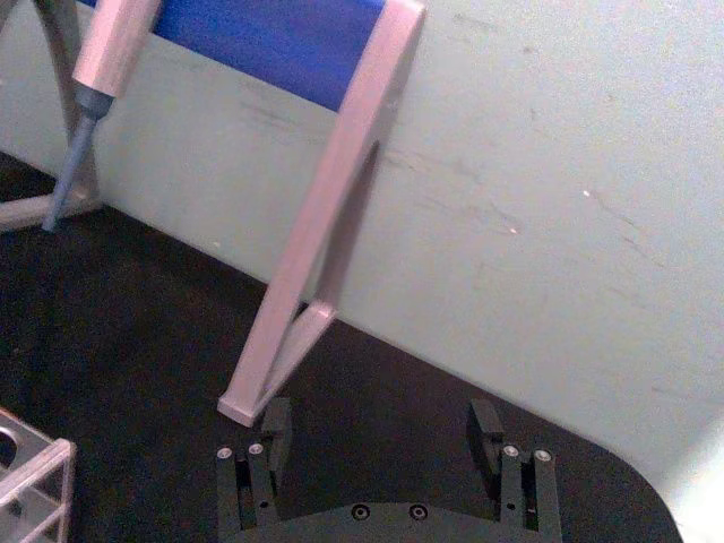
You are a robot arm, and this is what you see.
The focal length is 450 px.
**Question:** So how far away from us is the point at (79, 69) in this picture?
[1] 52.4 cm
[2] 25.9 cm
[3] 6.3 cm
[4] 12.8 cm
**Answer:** 2

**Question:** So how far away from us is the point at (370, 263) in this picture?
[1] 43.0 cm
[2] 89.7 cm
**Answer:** 1

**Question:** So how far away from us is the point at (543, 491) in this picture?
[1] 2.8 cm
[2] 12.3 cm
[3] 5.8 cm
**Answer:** 2

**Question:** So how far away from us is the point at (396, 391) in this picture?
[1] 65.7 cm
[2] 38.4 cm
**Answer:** 2

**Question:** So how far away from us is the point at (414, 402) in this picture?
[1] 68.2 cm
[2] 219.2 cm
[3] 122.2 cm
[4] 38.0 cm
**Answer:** 4

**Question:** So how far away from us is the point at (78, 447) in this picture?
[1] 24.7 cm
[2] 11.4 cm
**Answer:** 1

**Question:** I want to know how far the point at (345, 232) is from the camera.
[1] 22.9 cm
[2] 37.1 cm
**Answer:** 2

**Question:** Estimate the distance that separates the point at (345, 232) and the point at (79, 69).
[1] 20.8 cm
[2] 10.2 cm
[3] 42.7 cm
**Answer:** 1

